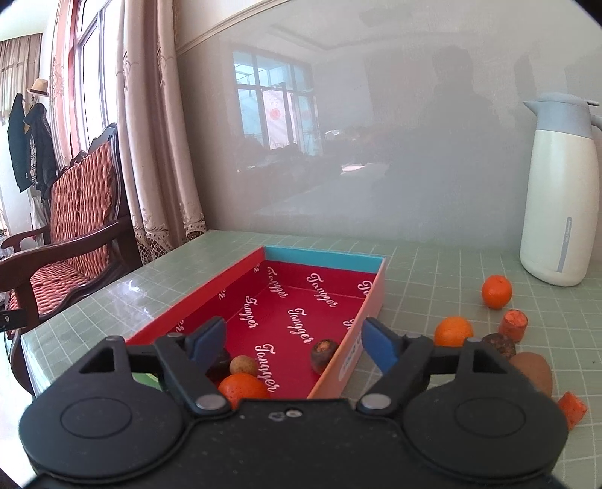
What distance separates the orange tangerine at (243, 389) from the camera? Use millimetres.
179 millimetres.
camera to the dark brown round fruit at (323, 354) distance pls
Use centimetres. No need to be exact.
22 centimetres.
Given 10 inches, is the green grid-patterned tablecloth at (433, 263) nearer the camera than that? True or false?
False.
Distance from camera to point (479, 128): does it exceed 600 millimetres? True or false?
False.
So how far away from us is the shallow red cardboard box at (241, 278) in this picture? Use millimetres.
345 millimetres.
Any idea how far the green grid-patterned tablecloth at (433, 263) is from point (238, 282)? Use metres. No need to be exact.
0.29 metres.
